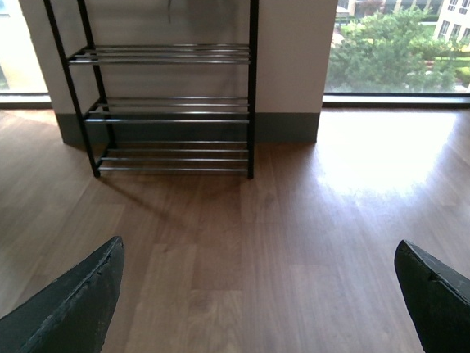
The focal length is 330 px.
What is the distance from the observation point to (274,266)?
2.502 ft

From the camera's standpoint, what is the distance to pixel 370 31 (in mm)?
1460

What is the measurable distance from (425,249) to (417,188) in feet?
0.916

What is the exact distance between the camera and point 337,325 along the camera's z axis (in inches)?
25.16

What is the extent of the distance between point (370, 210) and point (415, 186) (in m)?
0.222

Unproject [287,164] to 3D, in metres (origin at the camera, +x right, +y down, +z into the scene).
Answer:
(0.184, -0.044, 1.160)

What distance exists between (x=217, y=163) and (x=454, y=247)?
73.7 centimetres

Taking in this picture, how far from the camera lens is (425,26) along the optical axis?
145.1cm

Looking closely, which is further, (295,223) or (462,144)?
(462,144)

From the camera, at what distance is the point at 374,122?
58.35 inches

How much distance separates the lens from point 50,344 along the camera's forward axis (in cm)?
6.4

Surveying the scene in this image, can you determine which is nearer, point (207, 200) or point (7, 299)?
point (7, 299)

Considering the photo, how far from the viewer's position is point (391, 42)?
4.871 ft

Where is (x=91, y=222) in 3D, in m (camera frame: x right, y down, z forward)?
(-0.392, 0.125, 0.885)

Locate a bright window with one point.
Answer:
(405,41)

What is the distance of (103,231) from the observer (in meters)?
0.858

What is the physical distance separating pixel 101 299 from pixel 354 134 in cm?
141.1

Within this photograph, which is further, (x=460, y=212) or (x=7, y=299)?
(x=460, y=212)
